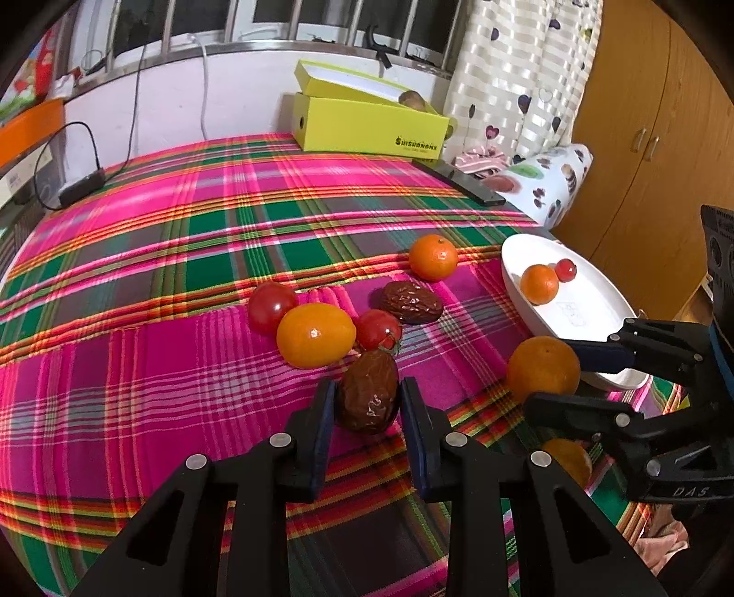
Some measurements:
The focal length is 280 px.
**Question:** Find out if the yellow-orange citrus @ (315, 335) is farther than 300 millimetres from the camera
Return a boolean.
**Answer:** false

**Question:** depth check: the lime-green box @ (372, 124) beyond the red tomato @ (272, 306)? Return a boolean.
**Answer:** true

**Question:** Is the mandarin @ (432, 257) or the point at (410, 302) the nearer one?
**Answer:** the point at (410, 302)

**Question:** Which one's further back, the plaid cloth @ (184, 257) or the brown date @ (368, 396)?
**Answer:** the plaid cloth

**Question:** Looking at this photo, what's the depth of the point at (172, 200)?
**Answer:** 244 millimetres

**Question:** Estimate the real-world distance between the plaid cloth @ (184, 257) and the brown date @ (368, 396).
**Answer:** 180 millimetres

